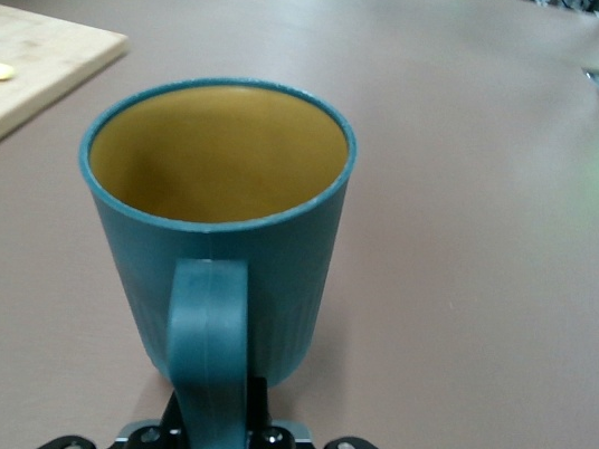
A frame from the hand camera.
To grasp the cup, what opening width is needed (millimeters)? 69
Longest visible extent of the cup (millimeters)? 110
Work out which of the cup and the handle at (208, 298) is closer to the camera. handle
